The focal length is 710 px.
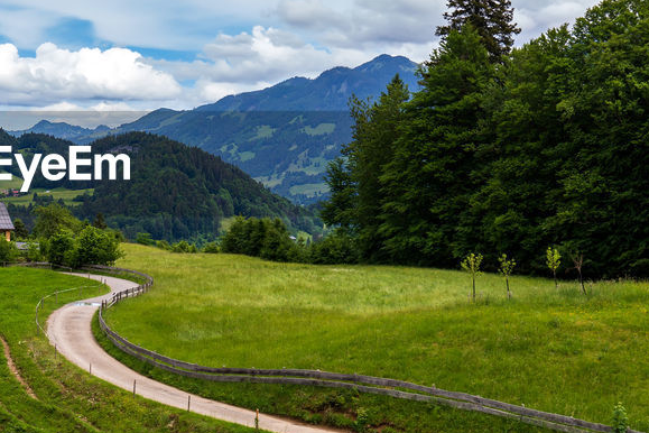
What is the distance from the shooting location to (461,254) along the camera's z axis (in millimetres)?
66246

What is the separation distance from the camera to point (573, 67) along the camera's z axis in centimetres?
5949

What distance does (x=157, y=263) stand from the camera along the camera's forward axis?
7728 cm

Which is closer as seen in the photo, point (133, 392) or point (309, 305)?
point (133, 392)

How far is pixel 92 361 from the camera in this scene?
38108 millimetres

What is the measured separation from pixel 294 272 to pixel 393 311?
25.9 metres

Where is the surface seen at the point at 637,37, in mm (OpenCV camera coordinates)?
(22196, -13325, 57215)

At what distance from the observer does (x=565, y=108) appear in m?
57.7

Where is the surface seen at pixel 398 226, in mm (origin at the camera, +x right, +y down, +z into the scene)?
(6643, 778, 72318)

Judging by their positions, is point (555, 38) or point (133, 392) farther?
point (555, 38)

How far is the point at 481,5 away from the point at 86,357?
5750 cm

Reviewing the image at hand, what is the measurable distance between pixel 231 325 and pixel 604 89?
108 feet

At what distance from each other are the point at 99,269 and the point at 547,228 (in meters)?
43.5

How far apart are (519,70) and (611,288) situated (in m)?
30.6

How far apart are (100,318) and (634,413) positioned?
3253 centimetres

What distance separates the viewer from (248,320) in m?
42.6

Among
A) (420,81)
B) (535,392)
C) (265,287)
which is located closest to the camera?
(535,392)

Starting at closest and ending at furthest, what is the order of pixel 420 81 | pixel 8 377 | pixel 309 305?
1. pixel 8 377
2. pixel 309 305
3. pixel 420 81

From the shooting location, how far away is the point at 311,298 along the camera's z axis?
48188 mm

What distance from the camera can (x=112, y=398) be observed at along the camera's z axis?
32.4 m

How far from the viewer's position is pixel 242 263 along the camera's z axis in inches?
2993

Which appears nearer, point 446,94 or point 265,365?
point 265,365

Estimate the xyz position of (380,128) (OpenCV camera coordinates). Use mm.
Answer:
(5362, -9277, 76142)
